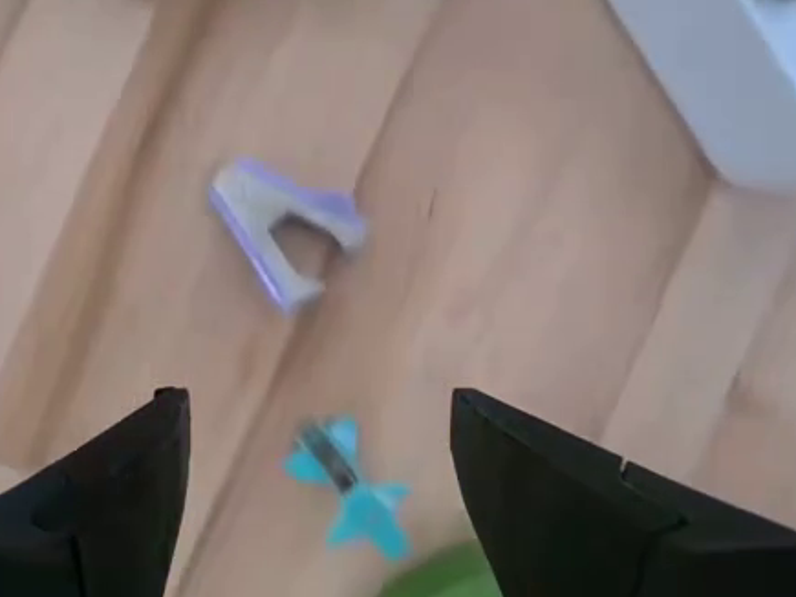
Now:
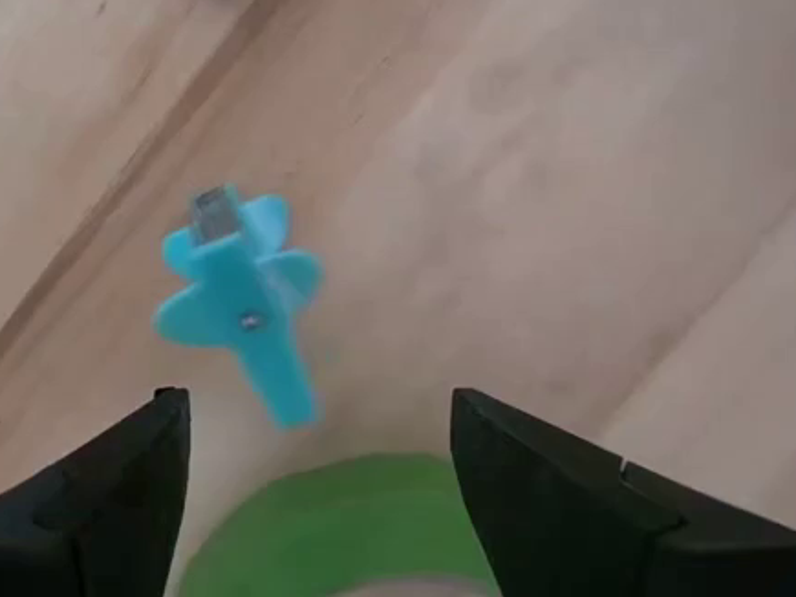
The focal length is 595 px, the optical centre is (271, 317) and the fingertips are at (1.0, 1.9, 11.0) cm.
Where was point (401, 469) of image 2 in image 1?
[464, 566]
